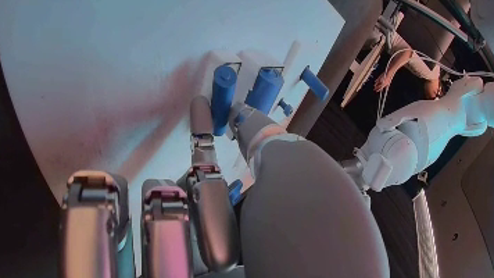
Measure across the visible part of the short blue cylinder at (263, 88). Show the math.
True size ~ 2.1 cm
Edges: (254, 84), (277, 95)
Size in pixels = sqrt((277 - 254)**2 + (95 - 84)**2) = 25 px
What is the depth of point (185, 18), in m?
0.09
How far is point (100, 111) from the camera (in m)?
0.08
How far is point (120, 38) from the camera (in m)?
0.07
